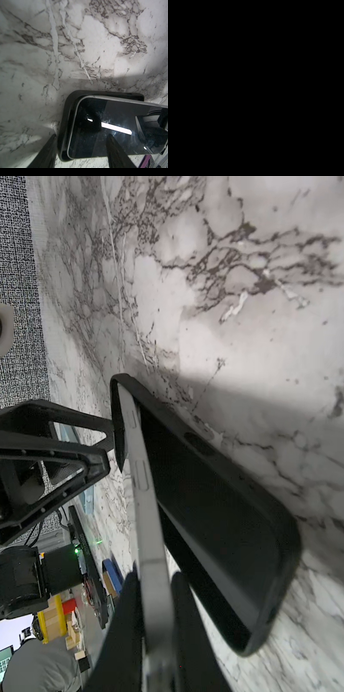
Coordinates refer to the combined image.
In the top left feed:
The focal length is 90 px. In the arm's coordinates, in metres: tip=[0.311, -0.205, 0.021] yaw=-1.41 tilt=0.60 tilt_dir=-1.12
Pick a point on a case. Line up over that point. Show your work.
Case: at (63, 123)
Going straight down, the gripper lands at: (80, 140)
Error right in the image ≈ -0.012 m
Error up in the image ≈ 0.017 m
Image right, in the arm's axes = (cos(yaw), sin(yaw)) = (cos(-1.41), sin(-1.41)) = (0.160, -0.987)
Image up, in the arm's axes = (-sin(yaw), cos(yaw)) = (0.987, 0.160)
Move = error right × image right + error up × image up = -0.012 × (0.160, -0.987) + 0.017 × (0.987, 0.160) = (0.015, 0.015) m
Goal = tip + move = (0.311, -0.205) + (0.015, 0.015) = (0.326, -0.190) m
Length of the move = √(0.015² + 0.015²) = 0.021 m
Lined up already (within 0.02 m)? 0.021 ≥ 0.02, so no
